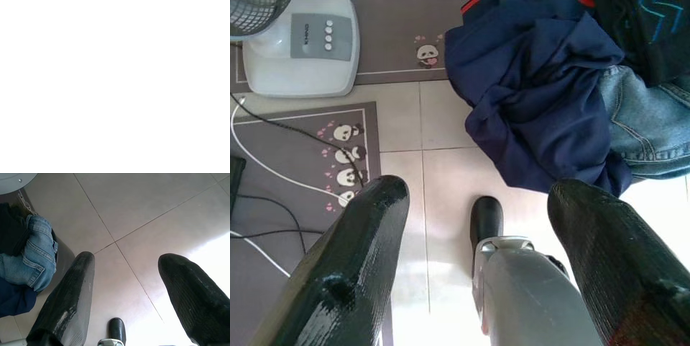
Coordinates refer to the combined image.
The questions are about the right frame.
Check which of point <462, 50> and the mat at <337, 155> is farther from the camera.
The mat at <337, 155>.
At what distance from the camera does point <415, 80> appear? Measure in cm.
68.8 cm.
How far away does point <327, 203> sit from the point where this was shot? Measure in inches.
25.9 in.
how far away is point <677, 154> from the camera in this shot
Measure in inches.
12.5 in.
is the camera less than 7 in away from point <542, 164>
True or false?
False.
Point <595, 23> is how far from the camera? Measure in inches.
11.5 in.
